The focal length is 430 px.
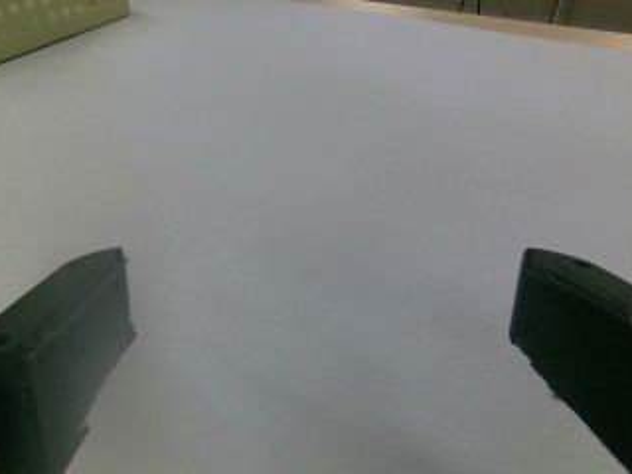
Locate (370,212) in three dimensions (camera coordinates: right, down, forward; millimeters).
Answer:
(25, -12, 208)

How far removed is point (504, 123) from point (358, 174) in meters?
0.102

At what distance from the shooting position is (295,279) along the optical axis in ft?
0.584

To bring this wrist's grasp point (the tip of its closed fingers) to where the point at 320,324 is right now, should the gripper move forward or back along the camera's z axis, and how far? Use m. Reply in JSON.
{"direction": "forward", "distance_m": 0.049}

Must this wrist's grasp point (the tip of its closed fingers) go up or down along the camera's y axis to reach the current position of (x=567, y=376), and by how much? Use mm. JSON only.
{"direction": "down", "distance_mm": 19}

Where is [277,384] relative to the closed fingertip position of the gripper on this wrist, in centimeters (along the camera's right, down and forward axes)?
(-1.3, 4.3, 3.2)

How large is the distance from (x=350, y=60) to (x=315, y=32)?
0.230 ft

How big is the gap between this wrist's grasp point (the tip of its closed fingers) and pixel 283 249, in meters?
0.079

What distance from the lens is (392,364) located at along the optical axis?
0.150 meters

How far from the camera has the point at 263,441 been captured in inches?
5.17

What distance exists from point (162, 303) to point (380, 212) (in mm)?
107

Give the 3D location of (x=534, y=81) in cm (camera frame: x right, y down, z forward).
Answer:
(14.7, -10.5, 30.1)

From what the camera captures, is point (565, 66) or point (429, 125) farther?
point (565, 66)

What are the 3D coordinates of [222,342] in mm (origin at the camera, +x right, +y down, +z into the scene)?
(-35, 39, 156)

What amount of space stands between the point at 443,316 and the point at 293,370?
60 millimetres

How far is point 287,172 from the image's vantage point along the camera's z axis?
23.1cm

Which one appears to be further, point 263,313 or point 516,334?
point 263,313

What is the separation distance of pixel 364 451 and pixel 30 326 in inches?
4.07

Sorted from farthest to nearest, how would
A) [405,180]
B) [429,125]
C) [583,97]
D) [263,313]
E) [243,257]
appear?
[583,97] > [429,125] > [405,180] > [243,257] > [263,313]

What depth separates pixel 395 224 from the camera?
202 mm

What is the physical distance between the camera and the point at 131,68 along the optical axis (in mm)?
340

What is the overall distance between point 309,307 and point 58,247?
0.401 feet

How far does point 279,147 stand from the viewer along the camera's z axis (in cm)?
25.0

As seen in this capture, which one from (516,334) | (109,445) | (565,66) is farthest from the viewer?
(565,66)

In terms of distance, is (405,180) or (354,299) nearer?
(354,299)

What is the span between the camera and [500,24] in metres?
0.439

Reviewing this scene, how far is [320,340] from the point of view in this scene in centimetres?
15.7
